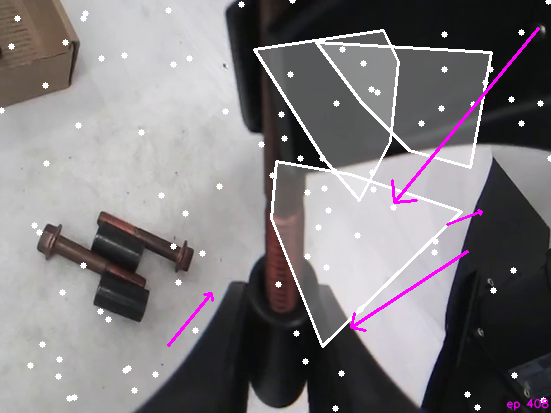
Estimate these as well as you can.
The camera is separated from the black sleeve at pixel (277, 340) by 95 millimetres.
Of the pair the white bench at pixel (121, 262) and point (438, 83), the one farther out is the white bench at pixel (121, 262).
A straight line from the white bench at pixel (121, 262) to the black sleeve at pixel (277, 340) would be 179 millimetres long.
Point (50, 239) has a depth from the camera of 234 millimetres.
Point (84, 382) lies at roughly 225 millimetres from the camera.
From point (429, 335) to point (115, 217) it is 257 millimetres.
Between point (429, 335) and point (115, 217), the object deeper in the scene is point (429, 335).
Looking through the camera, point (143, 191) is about 284 millimetres away.
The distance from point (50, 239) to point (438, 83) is 227 millimetres.
